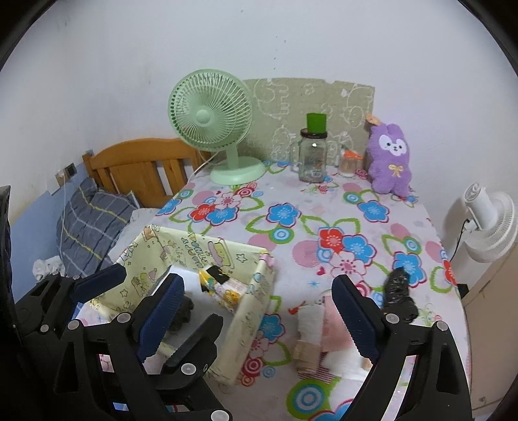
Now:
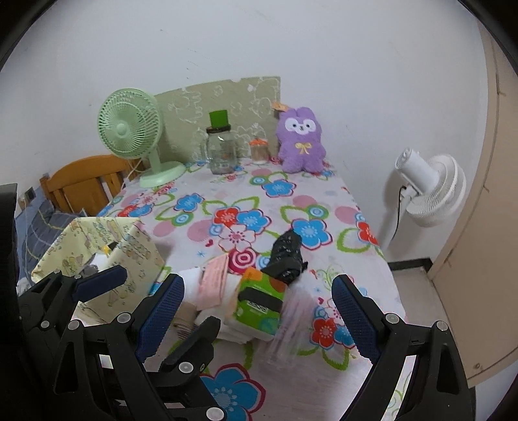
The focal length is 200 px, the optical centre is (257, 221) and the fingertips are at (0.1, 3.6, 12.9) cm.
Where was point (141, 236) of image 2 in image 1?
[267, 272]
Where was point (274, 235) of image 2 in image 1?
[382, 269]
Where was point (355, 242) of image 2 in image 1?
[442, 282]
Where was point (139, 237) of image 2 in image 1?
[266, 273]
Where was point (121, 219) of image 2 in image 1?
[233, 244]
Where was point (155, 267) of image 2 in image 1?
[268, 299]
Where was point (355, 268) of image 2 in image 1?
[443, 309]
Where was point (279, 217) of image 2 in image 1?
[383, 247]
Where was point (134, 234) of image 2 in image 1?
[263, 272]
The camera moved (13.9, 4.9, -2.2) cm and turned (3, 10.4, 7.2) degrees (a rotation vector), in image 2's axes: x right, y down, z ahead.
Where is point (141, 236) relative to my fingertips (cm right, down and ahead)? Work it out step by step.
Match in image 1: (267, 272)
Lens distortion: too large to triangulate
Depth ≈ 24.3 cm
Right of the camera ≈ -16.0 cm
Down from the camera ≈ 2.1 cm
From the fingertips = (right, down, depth) - fingertips = (-16.0, 2.1, 24.3) - (0.1, 3.6, 12.9) = (-16.1, -1.5, 11.4) cm
Between the fingers? no
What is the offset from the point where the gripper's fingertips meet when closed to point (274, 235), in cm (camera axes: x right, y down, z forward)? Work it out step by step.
Match in image 1: (382, 269)
Lens distortion: too large to triangulate
Depth ≈ 34.1 cm
Right of the camera = (x - centre x) · depth / focal length = (274 - 257) · 34.1 / 200 = 2.9 cm
Down from the camera = (y - centre y) · depth / focal length = (235 - 221) · 34.1 / 200 = 2.4 cm
From the fingertips = (right, down, depth) - fingertips = (2.9, 2.4, 34.1) - (0.1, 3.6, 12.9) = (2.8, -1.2, 21.2) cm
Between the fingers? no
